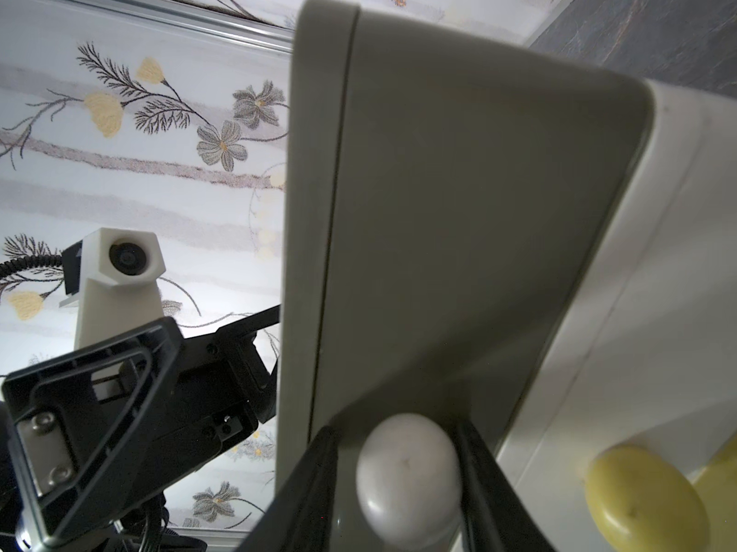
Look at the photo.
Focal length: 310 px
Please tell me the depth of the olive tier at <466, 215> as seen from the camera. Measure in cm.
It's 6.8 cm away.
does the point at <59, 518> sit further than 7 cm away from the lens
Yes
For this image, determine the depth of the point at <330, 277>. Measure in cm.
Depth: 7.7 cm.
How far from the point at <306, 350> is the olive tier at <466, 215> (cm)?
That's roughly 5.3 cm.
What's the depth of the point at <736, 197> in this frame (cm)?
It's 6.2 cm away.
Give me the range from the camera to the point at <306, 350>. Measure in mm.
85 mm.
